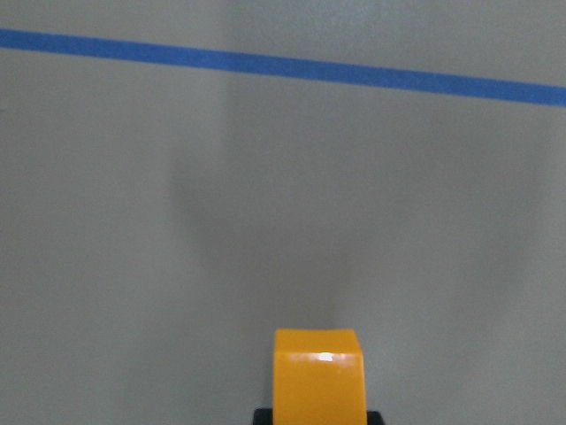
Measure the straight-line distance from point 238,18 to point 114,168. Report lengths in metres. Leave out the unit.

0.106

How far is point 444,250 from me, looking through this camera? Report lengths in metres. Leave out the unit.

0.222

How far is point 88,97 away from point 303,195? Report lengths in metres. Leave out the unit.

0.129

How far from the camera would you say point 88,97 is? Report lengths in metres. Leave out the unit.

0.224

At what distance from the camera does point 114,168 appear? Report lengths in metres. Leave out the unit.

0.227

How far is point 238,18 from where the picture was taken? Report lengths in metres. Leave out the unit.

0.216

